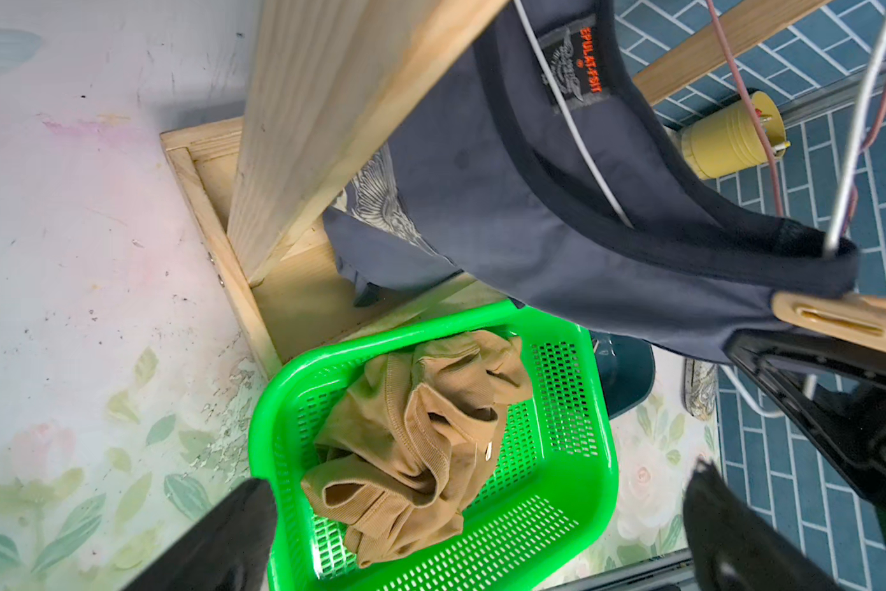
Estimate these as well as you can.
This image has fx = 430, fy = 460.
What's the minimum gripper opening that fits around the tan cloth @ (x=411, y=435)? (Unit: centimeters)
approx. 18.2 cm
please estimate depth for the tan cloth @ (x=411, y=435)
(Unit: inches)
approx. 15.3 in
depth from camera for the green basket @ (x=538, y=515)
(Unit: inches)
approx. 19.8 in
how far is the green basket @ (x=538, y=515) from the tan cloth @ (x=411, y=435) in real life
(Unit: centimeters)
approx. 22.1 cm
